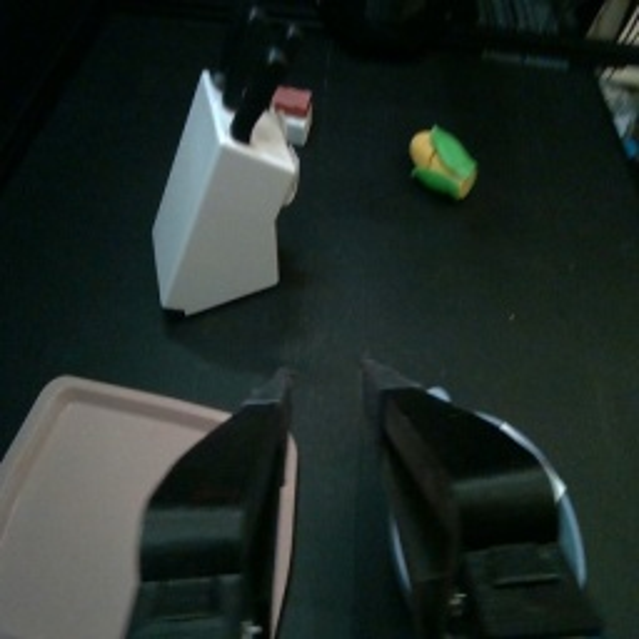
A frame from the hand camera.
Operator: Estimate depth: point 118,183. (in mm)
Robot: Close to 430 millimeters.
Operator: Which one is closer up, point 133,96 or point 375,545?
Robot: Point 375,545 is nearer the lens.
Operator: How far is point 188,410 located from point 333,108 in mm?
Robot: Looks like 339 millimeters.
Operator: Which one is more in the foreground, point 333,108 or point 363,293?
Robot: The nearer one is point 363,293.
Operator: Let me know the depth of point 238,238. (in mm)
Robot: Roughly 331 millimeters from the viewpoint.
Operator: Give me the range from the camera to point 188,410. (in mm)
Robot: Looks like 317 millimeters.
